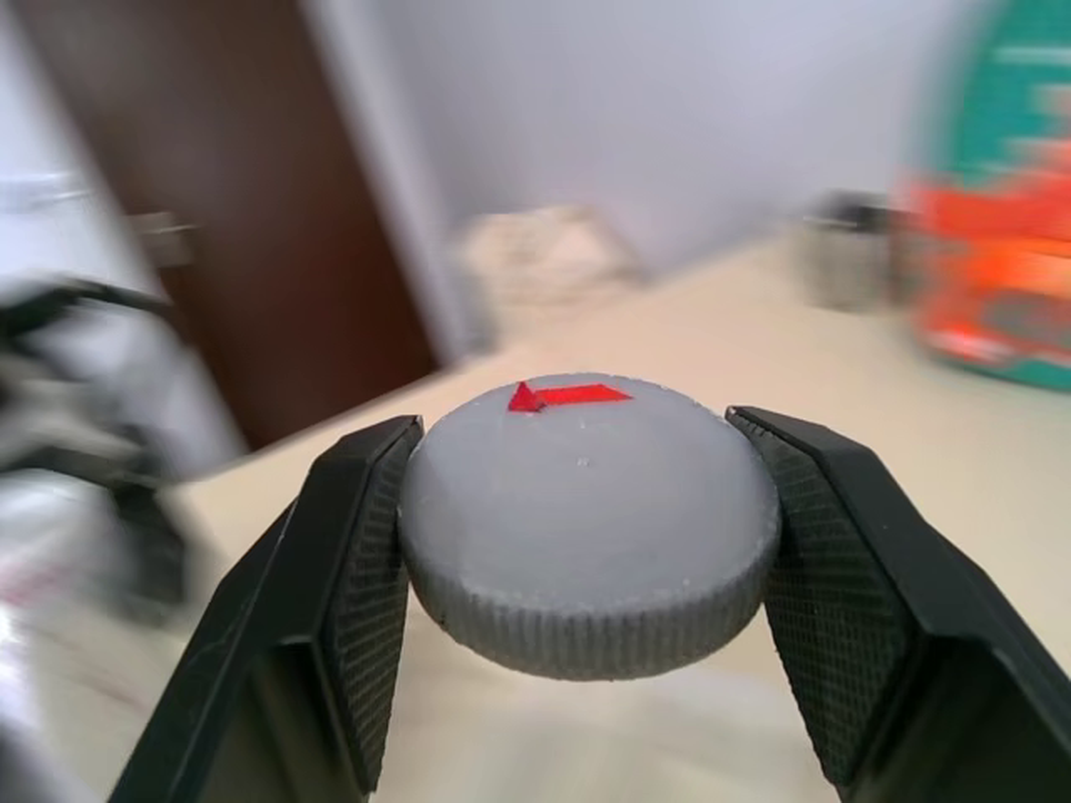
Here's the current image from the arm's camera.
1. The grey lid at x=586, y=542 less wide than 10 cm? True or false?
true
